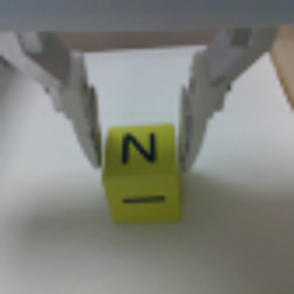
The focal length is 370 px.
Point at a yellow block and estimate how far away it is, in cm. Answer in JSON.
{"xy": [141, 169], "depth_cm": 16.2}
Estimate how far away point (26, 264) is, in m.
0.174
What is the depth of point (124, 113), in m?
0.244
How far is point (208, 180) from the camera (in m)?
0.202
